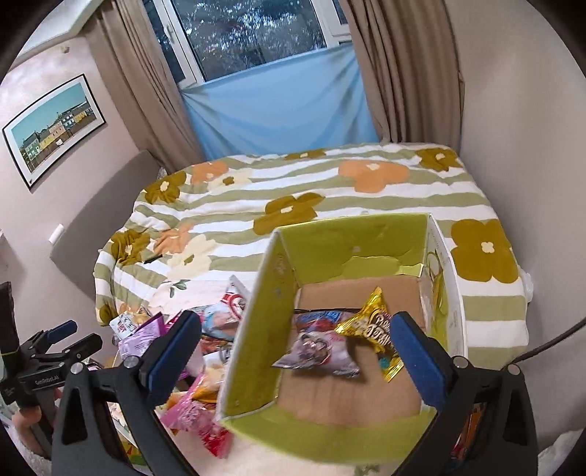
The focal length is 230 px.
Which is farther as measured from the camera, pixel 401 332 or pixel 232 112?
pixel 232 112

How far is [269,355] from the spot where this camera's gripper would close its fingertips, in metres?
0.209

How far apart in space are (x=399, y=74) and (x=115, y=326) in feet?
5.167

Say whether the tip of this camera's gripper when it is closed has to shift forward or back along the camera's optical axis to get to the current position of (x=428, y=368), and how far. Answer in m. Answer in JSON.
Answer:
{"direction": "back", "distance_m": 0.064}

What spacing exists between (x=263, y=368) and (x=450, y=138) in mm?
1459

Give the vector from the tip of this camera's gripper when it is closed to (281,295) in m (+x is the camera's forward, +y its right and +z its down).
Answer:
(0.226, -0.022, 0.035)

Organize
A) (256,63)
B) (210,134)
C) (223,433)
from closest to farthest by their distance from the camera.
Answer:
(223,433)
(256,63)
(210,134)

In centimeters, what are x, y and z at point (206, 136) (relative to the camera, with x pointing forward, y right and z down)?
(147.8, -68.0, -88.2)

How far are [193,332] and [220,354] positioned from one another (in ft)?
0.794

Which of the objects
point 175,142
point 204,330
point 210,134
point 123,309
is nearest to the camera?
point 204,330

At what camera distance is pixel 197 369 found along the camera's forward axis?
32.5cm

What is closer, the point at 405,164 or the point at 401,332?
the point at 401,332

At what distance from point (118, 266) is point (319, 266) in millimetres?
1066

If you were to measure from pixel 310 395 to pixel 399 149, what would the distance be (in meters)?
1.177

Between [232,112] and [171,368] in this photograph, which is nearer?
[171,368]

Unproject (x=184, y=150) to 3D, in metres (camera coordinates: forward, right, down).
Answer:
(1.384, -0.806, -0.734)

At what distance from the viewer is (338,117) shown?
1248mm

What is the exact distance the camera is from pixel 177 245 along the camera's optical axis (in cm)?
100.4

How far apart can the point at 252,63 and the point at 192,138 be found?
700 mm

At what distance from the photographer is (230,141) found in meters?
1.499

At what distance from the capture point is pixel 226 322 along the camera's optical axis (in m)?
0.333

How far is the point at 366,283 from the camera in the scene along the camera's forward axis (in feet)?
1.252

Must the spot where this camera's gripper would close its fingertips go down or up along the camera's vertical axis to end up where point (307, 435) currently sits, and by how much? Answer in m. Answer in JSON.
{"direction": "down", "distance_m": 0.193}

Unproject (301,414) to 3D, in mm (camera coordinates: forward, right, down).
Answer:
(266, 11, 240)

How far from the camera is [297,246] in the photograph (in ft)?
1.239

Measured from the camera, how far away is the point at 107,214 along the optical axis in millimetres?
1056

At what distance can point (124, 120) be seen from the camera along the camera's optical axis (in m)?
1.143
